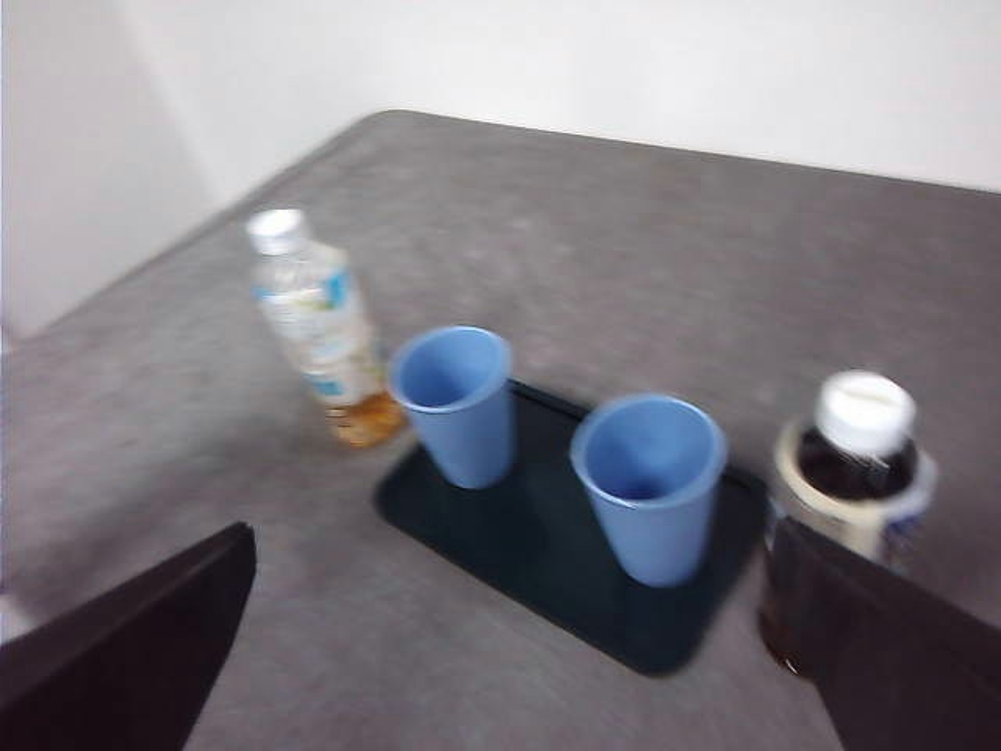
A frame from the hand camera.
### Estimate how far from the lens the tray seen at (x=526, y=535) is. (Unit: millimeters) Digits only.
495

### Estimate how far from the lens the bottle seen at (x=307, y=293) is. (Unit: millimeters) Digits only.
477

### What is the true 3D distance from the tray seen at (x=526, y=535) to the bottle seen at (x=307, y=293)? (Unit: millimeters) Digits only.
225

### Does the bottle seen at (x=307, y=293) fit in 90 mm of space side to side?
Yep

